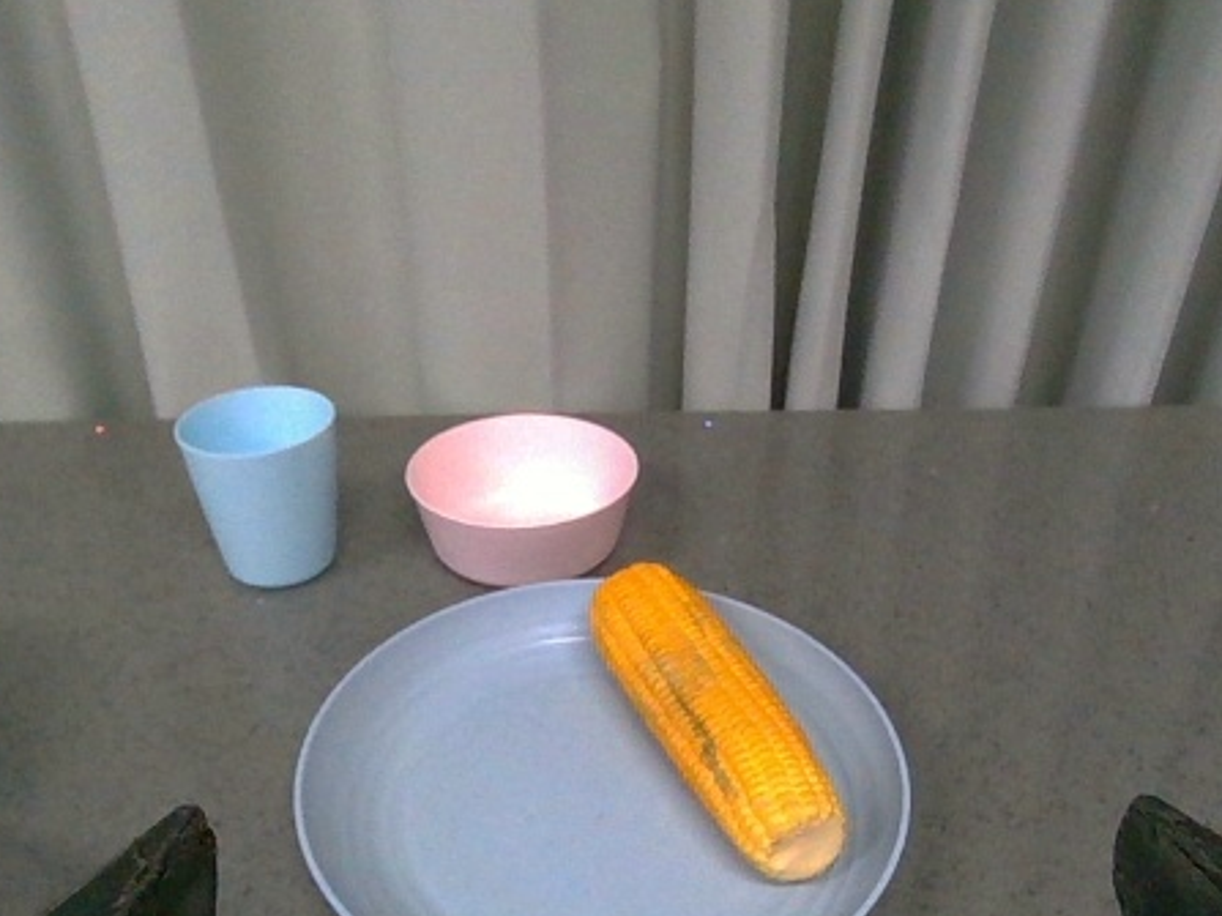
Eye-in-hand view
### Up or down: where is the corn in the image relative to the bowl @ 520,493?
Down.

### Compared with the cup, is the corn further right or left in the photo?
Right.

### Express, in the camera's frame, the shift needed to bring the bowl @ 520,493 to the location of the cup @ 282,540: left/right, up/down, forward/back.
0.114 m to the left, 0.029 m down and 0.073 m back.

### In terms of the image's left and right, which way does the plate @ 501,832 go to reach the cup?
Left.

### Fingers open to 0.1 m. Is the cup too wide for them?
No.

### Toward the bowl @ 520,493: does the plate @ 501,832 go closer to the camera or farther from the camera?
Farther.

